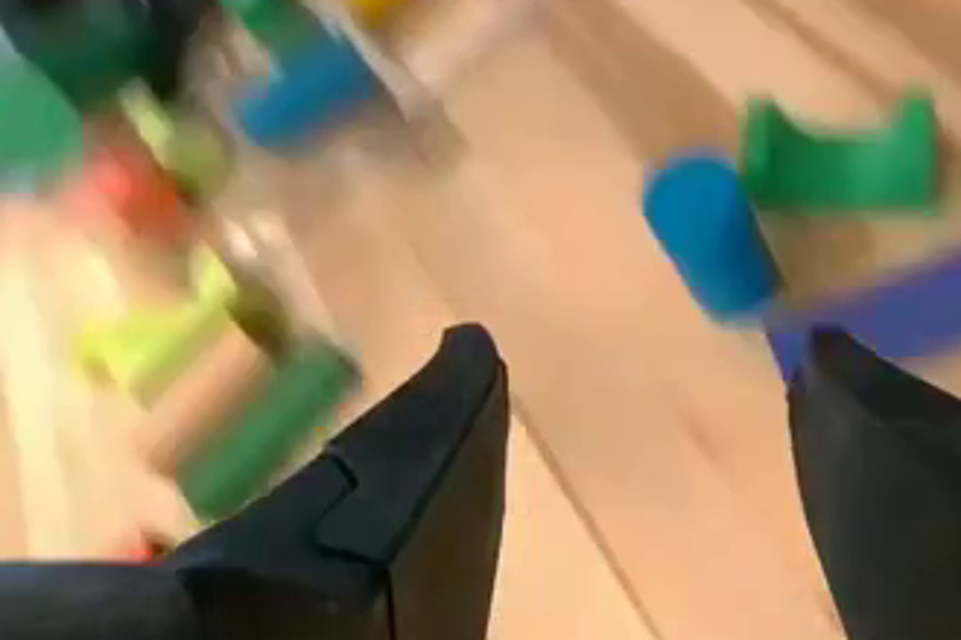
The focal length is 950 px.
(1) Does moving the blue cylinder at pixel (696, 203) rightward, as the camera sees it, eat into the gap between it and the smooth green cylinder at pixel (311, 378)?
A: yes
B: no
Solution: B
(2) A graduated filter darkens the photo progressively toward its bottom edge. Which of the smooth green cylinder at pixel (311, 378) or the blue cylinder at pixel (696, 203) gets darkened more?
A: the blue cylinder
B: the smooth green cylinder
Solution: B
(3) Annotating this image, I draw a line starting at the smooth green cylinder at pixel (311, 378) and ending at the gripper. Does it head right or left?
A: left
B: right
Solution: B
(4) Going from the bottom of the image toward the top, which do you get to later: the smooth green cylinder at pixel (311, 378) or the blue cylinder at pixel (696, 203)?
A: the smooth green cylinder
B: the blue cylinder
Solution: B
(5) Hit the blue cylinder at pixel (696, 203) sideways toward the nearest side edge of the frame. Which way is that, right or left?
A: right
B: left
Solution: A
